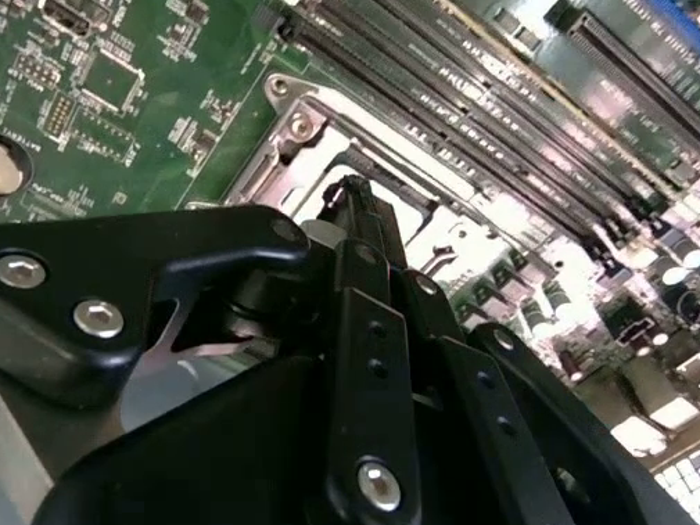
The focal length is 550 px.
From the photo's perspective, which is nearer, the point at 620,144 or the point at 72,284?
the point at 72,284

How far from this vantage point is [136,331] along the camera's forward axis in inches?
2.92

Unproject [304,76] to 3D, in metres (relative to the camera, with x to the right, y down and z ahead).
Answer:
(-0.015, -0.059, 0.173)

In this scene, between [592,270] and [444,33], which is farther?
[592,270]

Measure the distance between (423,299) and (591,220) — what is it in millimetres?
112

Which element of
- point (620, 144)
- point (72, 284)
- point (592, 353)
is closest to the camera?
point (72, 284)

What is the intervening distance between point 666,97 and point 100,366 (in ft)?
0.58

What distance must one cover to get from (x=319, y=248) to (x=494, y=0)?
0.10 m

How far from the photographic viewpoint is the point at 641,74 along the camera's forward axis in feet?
0.55

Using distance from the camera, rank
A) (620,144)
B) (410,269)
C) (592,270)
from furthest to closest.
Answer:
1. (592,270)
2. (620,144)
3. (410,269)

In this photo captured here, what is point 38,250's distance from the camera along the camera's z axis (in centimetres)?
7.7

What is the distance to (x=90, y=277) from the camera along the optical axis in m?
0.08

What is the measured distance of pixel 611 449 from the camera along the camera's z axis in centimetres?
10.2

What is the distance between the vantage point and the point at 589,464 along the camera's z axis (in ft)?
0.32

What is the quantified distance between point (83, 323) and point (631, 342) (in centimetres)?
22.5

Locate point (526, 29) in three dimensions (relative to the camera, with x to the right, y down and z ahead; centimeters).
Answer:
(5.3, -7.1, 16.8)

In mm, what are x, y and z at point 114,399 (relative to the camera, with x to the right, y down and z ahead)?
(-33, 19, 75)

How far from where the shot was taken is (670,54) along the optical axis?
174mm

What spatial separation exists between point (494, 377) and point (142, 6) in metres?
0.14

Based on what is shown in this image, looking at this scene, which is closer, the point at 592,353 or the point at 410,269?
the point at 410,269

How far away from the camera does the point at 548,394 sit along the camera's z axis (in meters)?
0.11

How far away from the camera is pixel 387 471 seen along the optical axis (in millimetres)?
69

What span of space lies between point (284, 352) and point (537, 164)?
0.410 ft
